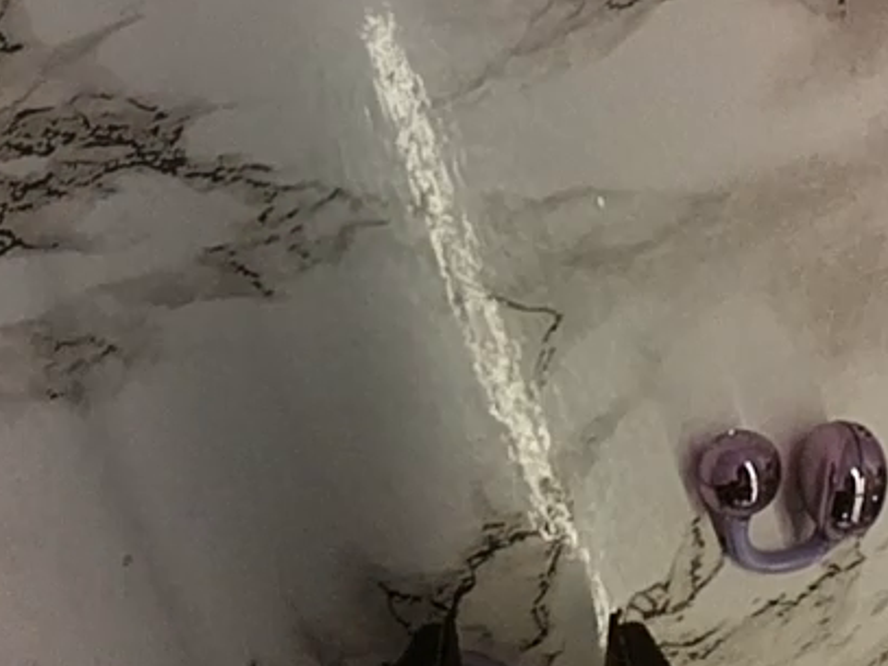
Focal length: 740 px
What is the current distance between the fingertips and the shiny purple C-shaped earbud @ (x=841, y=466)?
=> Roughly 0.051 metres.
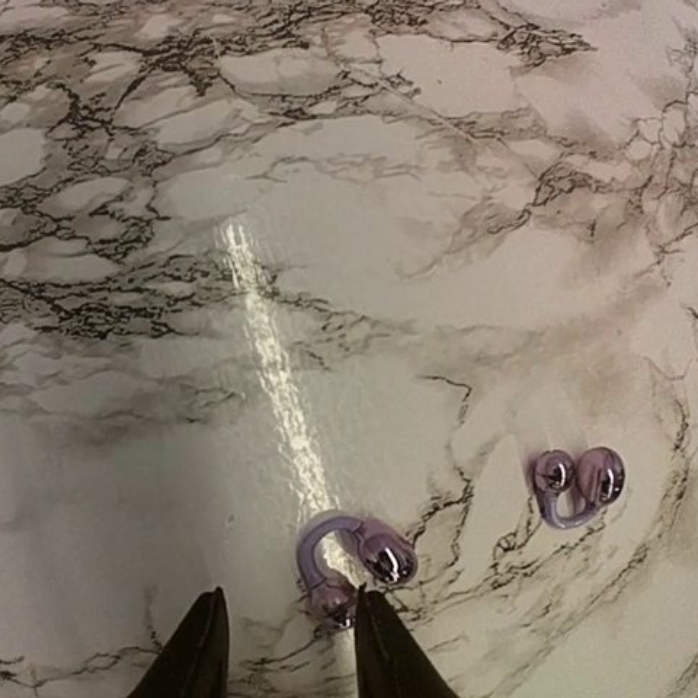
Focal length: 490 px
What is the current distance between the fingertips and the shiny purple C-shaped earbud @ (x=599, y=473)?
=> Roughly 0.096 metres.
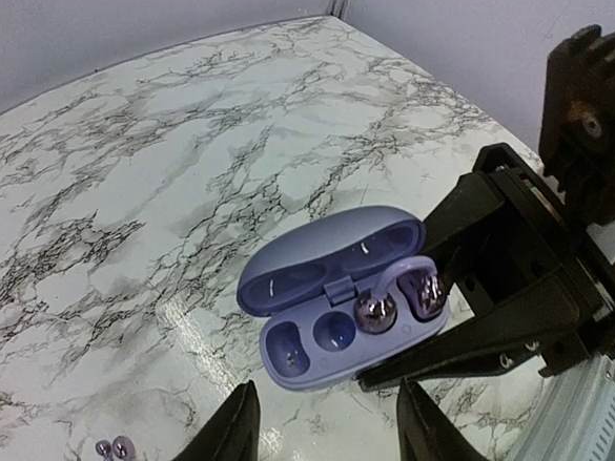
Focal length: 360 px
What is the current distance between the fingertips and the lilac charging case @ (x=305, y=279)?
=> Roughly 0.037 metres.
